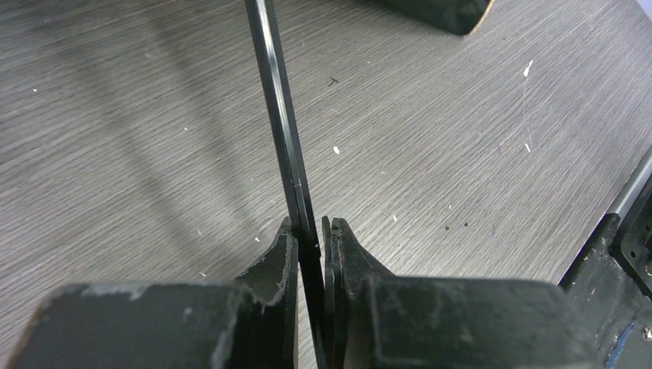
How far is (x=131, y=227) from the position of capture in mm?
174

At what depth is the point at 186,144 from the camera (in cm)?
19.6

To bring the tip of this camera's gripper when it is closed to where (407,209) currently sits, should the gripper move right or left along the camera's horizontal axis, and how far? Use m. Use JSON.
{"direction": "right", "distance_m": 0.061}

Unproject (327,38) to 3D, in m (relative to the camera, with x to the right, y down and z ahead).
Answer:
(0.001, -0.111, 0.252)

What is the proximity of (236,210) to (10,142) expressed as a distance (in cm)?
11.7

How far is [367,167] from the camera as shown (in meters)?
0.233

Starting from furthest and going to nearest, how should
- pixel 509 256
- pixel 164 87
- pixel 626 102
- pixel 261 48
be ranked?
pixel 626 102 → pixel 509 256 → pixel 164 87 → pixel 261 48

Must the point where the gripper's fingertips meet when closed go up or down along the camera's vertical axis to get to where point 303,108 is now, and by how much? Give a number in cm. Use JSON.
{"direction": "up", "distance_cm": 7.1}

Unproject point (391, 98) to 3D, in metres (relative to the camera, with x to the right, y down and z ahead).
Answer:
(0.051, -0.067, 0.257)

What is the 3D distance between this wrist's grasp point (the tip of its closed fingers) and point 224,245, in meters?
0.069

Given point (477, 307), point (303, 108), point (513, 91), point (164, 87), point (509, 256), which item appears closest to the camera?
point (477, 307)

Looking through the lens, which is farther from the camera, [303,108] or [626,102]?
[626,102]

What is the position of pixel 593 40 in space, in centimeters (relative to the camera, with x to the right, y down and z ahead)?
(31.1, -16.9, 38.2)

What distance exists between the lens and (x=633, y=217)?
308 mm

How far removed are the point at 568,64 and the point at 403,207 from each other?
27.8 centimetres

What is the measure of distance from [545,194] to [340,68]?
0.682 feet

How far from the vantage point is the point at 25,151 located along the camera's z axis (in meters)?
0.167

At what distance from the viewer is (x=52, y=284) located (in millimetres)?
157

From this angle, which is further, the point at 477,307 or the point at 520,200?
the point at 520,200

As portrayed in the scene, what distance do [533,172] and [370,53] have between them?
17.7cm

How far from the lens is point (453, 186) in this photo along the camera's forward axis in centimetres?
25.5

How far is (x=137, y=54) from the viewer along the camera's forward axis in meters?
0.199

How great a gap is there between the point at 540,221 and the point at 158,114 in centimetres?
29.9

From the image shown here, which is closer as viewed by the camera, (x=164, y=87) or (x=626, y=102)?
(x=164, y=87)

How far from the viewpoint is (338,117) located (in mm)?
236

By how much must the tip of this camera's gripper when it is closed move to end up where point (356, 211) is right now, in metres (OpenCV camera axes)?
(0.023, -0.001, 0.072)

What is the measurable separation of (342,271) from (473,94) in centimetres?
25.9
